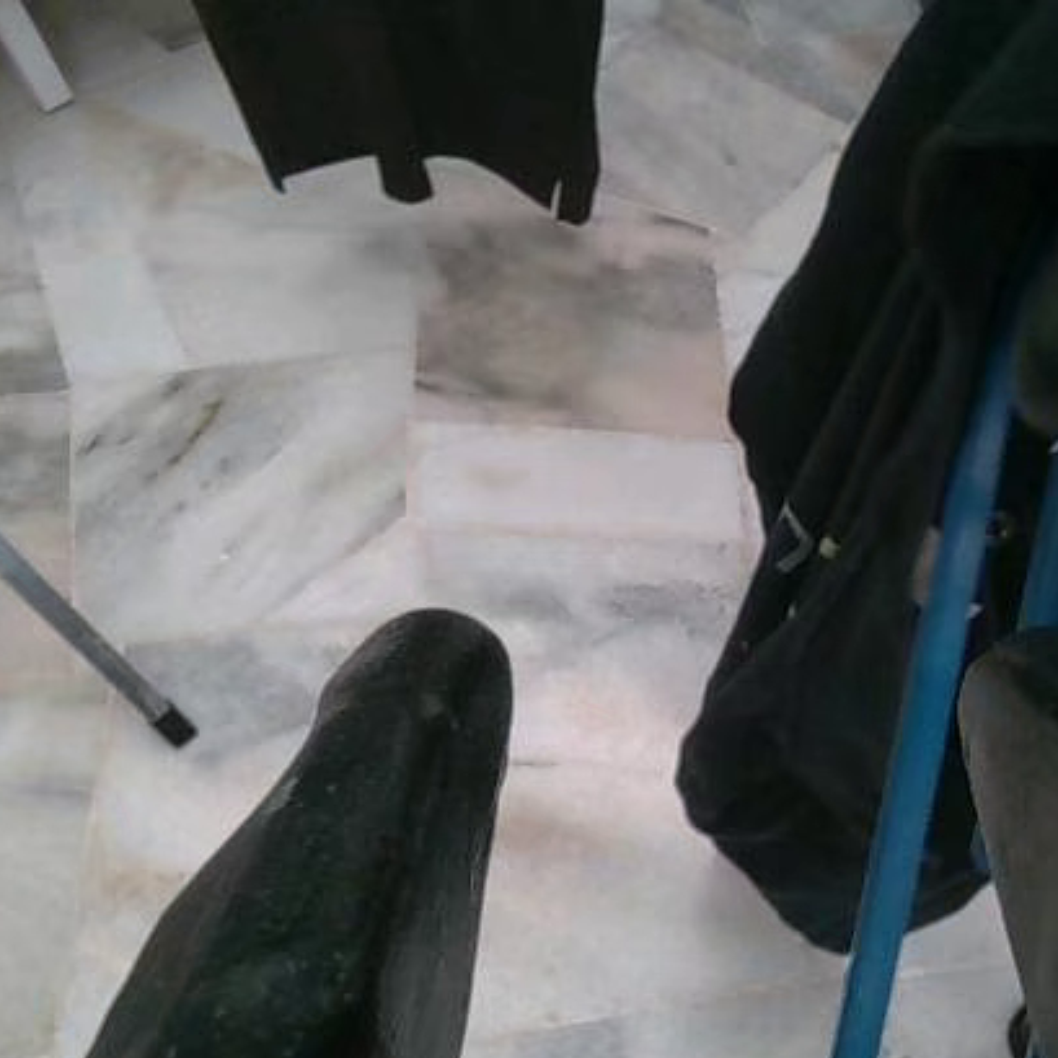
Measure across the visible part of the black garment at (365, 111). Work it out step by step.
Real size ≈ 30.2 cm
Endpoints: (241, 111), (593, 111)
Size in the image = 593 - 241 = 352 px
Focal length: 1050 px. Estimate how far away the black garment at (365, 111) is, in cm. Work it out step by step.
Depth = focal length × real size / size in the image = 1050 × 30.2 / 352 = 90.1 cm
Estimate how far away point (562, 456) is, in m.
0.967
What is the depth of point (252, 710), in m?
0.855
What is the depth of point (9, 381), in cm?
102.3
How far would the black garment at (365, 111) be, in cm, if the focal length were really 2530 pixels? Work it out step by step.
Depth = focal length × real size / size in the image = 2530 × 30.2 / 352 = 217.1 cm
